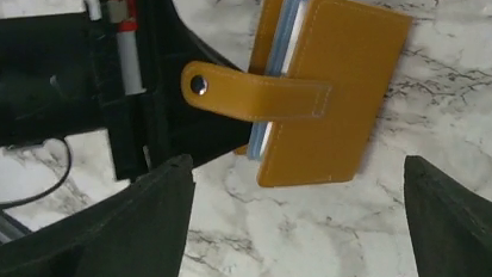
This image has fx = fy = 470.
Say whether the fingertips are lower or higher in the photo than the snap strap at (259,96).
lower

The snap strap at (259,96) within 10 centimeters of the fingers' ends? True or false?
true

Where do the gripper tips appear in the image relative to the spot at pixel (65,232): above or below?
above

